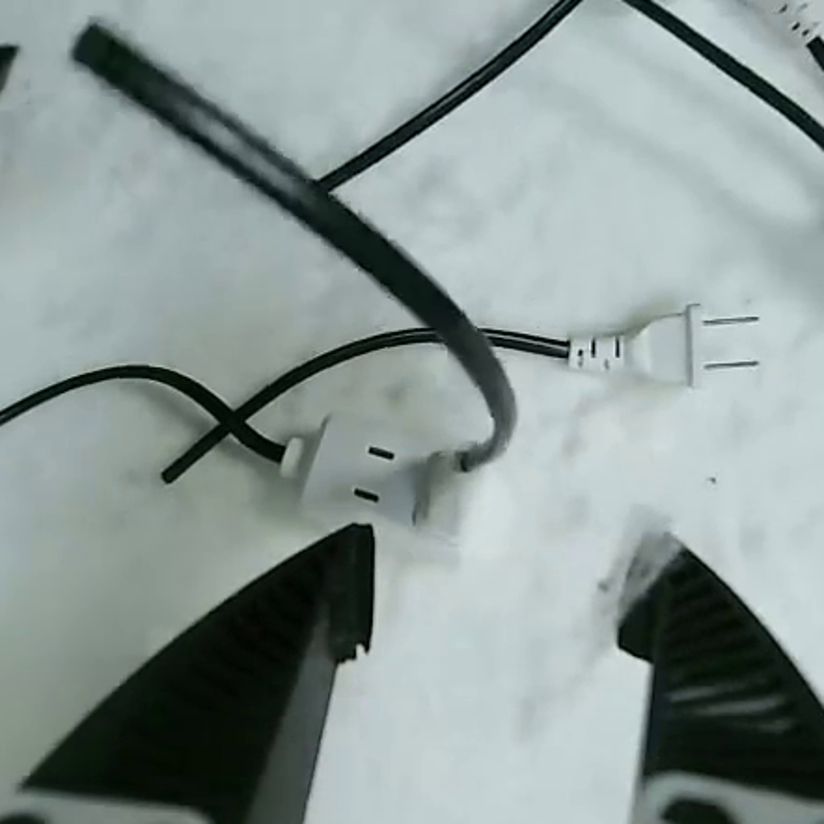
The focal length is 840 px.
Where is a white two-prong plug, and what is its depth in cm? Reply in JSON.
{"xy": [672, 349], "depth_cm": 24.5}
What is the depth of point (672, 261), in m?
0.265
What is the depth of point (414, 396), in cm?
24.8
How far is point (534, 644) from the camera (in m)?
0.228
